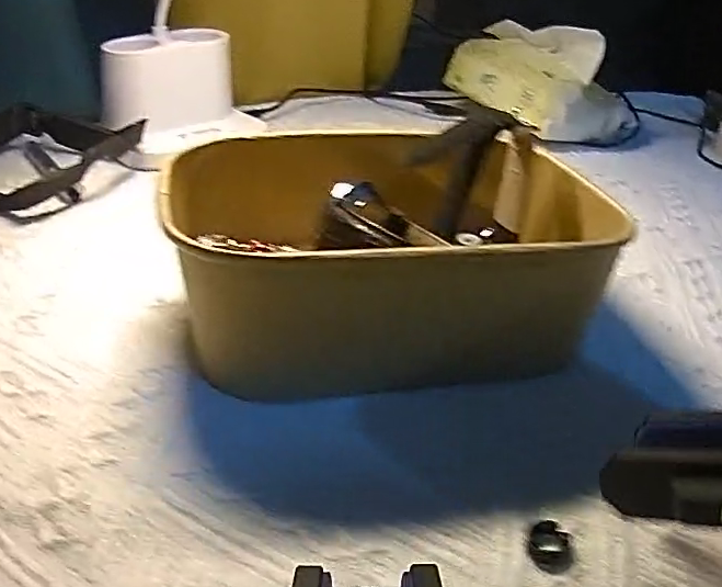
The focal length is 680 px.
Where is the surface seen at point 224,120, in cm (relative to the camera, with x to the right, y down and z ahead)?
(-9.4, -12.3, 45.5)

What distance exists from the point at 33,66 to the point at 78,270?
258mm

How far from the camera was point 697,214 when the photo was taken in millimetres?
400

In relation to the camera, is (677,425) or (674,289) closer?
(677,425)

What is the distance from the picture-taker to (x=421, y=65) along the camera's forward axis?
613 mm

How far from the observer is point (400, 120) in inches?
20.38

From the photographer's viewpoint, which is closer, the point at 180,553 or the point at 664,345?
the point at 180,553

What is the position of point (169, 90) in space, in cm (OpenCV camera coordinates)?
(-12.5, -13.7, 42.2)

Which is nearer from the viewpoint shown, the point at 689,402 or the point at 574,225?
the point at 689,402

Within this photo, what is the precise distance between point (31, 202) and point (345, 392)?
0.219m

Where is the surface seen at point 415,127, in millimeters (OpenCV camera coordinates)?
(41, -127, 504)

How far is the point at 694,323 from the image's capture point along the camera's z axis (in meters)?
0.282

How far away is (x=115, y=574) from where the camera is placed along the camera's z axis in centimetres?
15.1

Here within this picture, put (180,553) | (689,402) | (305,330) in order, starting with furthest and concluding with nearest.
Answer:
(689,402) → (305,330) → (180,553)

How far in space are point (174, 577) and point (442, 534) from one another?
0.236 feet

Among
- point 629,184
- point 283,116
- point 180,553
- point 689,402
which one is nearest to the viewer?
point 180,553

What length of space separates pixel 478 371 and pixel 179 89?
0.993 ft

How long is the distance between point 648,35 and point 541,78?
34.7cm

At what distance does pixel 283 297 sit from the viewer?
191mm

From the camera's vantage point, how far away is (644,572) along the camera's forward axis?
163mm

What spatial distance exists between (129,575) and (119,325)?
0.118 metres

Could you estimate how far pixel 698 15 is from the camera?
2.354ft

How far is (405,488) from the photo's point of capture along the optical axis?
186 millimetres
